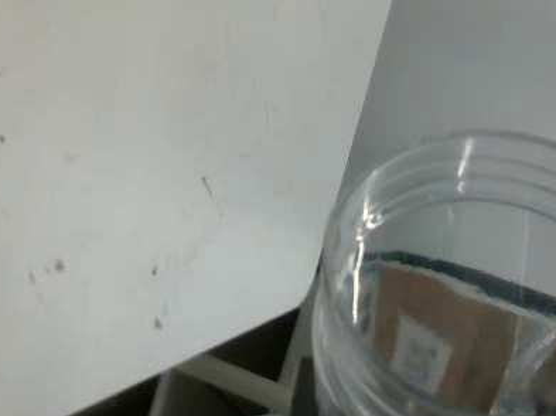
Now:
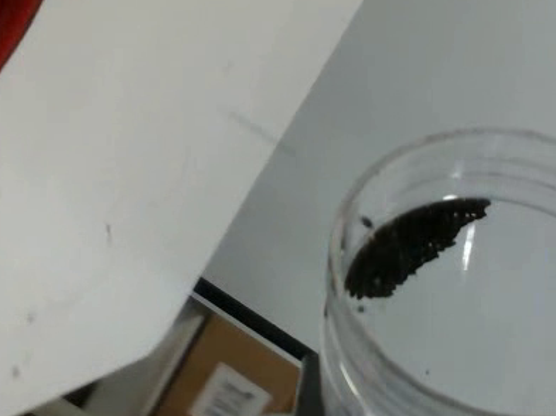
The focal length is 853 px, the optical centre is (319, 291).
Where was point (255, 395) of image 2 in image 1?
[438, 350]
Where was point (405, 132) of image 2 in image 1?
[523, 44]
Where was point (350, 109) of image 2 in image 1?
[463, 38]
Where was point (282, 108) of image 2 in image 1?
[362, 42]
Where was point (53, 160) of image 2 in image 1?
[120, 120]
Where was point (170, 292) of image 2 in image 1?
[300, 242]
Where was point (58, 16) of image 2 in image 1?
out of view
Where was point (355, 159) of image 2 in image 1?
[479, 85]
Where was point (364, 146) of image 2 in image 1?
[485, 70]
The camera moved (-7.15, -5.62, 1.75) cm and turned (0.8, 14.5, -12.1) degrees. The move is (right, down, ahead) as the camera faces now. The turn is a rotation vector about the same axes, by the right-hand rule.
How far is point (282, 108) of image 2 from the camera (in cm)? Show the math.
In image 1: (362, 42)
Lens distortion: small
With the camera's turn undone = (362, 42) rotated by (-0.8, -14.5, 12.1) degrees = (197, 44)
Disparity in x = 197 − 282 = -85 px
Pixels from centre = 197 − 319 = -122 px
Depth = (focal length × move right − pixels from centre × move ahead) / disparity = (853 × (-7.15) − (-122) × 1.75) / (-85) = (-6098.95 − (-213.5)) / (-85) = -5885.45 / (-85) = 69.2 cm
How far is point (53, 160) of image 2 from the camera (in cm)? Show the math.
In image 1: (120, 120)
Lens distortion: small
With the camera's turn undone = (120, 120) rotated by (-0.8, -14.5, 12.1) degrees = (-80, 52)
Disparity in x = -80 − 53 = -133 px
Pixels from centre = -80 − 319 = -399 px
Depth = (focal length × move right − pixels from centre × move ahead) / disparity = (853 × (-7.15) − (-399) × 1.75) / (-133) = (-6098.95 − (-698.25)) / (-133) = -5400.7 / (-133) = 40.6 cm
